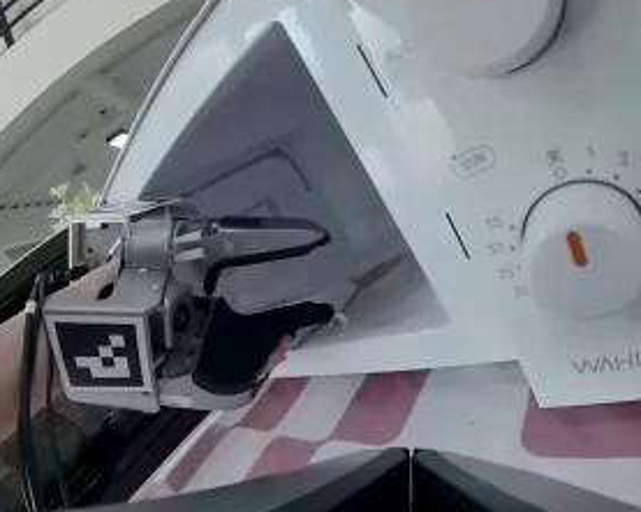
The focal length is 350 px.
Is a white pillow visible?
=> No.
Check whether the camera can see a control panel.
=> Yes.
